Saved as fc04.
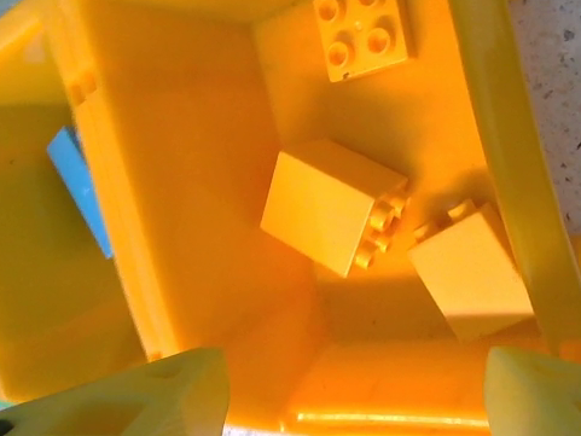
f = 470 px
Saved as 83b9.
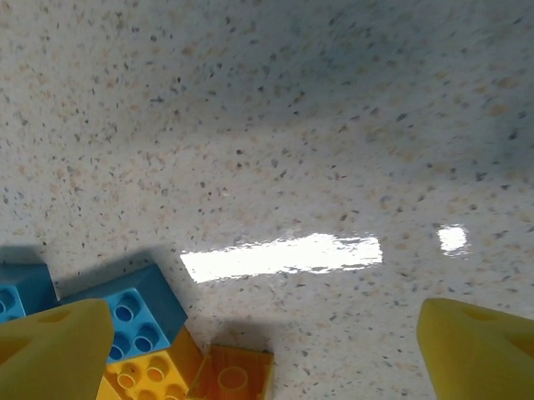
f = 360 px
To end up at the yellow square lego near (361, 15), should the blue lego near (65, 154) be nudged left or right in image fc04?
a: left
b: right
b
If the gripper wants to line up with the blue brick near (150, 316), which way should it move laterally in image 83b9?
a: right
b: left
b
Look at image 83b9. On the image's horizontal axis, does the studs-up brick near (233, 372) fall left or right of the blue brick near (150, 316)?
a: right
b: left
a
